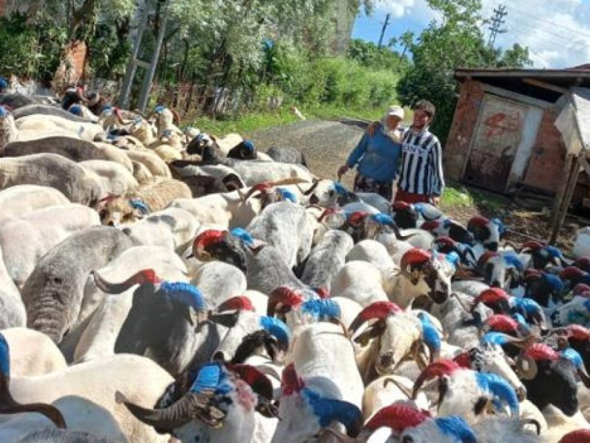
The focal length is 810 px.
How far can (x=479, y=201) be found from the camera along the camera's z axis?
19.8m

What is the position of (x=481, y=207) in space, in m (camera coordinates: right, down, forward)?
(4.40, -0.34, 18.85)

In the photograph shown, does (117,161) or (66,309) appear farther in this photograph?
(117,161)

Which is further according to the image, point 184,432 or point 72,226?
point 72,226

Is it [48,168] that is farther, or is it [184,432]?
[48,168]

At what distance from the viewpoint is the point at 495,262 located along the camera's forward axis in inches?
327

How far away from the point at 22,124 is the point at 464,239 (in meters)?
5.72

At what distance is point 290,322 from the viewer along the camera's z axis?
544 centimetres

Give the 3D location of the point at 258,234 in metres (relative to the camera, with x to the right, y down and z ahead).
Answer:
(-0.34, 0.13, 7.66)

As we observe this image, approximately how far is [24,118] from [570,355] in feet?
26.1

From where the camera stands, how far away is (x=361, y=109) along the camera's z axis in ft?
151

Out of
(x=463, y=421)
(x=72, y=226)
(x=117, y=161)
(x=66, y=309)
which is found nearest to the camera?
(x=463, y=421)

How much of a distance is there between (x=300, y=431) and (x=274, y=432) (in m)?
0.26

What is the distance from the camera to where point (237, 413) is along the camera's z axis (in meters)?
3.62

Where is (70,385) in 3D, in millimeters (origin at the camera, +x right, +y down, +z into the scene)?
(-1058, 772, 3872)

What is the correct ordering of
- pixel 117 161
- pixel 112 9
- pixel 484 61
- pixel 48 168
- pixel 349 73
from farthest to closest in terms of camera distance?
pixel 349 73 > pixel 484 61 > pixel 112 9 > pixel 117 161 > pixel 48 168

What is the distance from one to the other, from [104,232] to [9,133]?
367cm

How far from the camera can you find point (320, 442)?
3761 millimetres

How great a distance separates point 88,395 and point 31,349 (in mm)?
687

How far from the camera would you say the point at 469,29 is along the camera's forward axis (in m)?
43.4

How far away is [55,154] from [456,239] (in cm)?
453

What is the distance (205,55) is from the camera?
74.4ft

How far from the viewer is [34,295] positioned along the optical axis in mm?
5438
